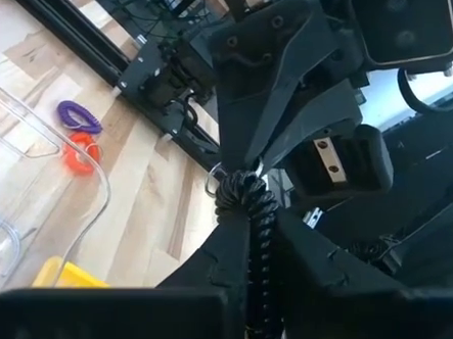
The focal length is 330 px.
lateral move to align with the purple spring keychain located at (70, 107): left by 8 in
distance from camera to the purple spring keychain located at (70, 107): 16 in
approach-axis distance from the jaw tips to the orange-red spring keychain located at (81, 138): 12 in
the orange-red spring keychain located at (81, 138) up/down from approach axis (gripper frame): down by 2 in
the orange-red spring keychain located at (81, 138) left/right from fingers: left by 8 in
